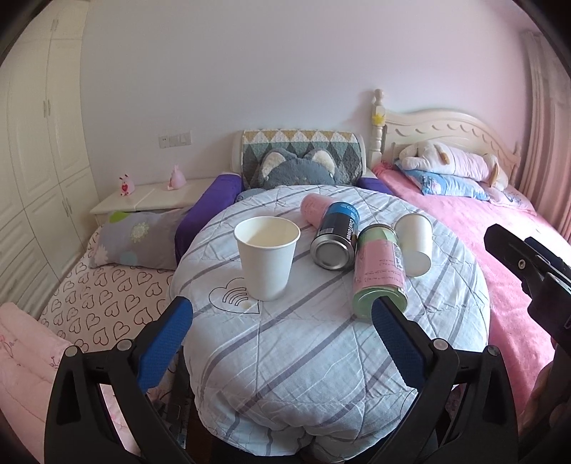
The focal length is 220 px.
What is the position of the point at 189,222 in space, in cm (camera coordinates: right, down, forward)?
(-32.3, -4.6, 73.3)

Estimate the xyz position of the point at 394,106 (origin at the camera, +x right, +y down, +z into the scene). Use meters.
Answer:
(0.743, -0.836, 1.109)

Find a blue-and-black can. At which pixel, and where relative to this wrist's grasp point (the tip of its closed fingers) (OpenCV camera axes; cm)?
(335, 240), offset (7.6, -2.8, 16.5)

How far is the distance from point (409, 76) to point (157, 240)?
178.3cm

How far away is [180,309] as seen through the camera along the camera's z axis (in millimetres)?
94

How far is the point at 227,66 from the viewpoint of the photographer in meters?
1.02

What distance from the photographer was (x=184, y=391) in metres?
0.51

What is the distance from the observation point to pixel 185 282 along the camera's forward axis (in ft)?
0.99

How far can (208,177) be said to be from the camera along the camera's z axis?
4.692ft

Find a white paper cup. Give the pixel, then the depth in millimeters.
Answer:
[267,258], 228 millimeters

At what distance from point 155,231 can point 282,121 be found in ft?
3.17

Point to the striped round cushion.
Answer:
(303, 350)

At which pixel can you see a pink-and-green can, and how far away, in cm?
[379,268], 23.0 cm

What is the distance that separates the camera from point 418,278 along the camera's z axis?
291 millimetres

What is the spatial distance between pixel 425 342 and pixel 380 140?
4.728 feet

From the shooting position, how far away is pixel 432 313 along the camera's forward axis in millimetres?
234

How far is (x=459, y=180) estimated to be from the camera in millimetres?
1010

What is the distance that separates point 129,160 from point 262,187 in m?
1.16

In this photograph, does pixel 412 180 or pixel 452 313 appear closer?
pixel 452 313

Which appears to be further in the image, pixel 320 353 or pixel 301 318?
pixel 301 318

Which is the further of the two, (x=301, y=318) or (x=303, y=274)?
(x=303, y=274)

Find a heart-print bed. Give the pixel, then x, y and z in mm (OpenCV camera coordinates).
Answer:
(100, 300), at (-845, 306, 740)
